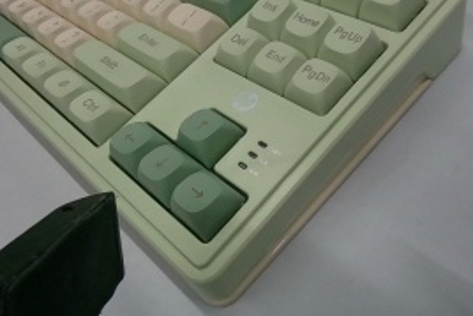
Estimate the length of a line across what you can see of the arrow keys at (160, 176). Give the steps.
Actual span ≈ 1.7 cm
Edge pixels: (148, 190), (182, 152)
Apparent span = √((182 - 148)² + (190 - 152)²) = 51 px
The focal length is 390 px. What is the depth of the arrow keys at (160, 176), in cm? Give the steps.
Depth = focal length · actual span / apparent span = 390 · 1.7 / 51 = 13.0 cm
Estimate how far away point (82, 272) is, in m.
0.07
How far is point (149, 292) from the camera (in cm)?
13.4
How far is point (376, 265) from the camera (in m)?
0.12
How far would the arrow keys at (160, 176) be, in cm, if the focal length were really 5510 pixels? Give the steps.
Depth = focal length · actual span / apparent span = 5510 · 1.7 / 51 = 183.7 cm
